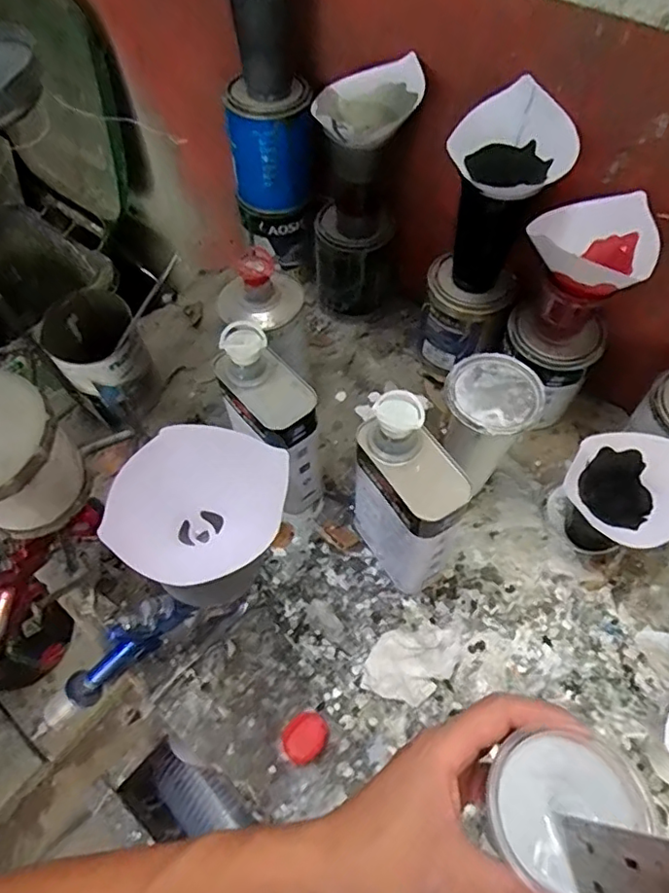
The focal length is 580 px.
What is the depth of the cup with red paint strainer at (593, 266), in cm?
59.7
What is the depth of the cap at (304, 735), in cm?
55.3
